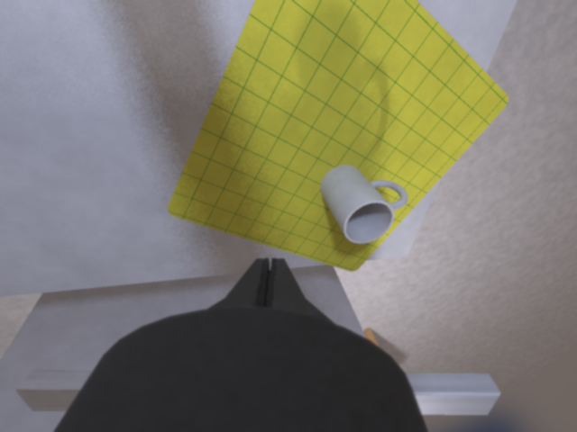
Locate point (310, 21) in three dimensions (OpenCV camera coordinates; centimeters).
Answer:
(2.3, -20.3, 28.9)

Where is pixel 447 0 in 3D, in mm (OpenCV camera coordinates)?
(174, -236, 304)

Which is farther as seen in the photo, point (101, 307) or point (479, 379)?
point (101, 307)

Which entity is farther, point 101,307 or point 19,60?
point 101,307

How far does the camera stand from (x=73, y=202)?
0.349 meters

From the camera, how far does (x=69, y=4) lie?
246 mm

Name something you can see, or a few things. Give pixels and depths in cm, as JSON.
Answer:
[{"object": "mug", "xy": [354, 194], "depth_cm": 33.7}]

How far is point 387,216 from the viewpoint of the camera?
13.91 inches

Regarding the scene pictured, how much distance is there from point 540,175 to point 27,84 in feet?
8.187

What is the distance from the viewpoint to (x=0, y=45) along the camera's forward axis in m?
0.252

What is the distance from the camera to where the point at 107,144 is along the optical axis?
0.319 meters

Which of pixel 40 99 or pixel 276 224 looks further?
pixel 276 224

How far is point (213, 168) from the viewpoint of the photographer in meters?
0.361

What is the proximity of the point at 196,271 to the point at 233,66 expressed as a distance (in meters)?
0.312

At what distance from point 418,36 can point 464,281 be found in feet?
8.604

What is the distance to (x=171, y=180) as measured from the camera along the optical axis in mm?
359

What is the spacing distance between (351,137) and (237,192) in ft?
0.565

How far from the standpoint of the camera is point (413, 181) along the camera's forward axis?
0.440 meters
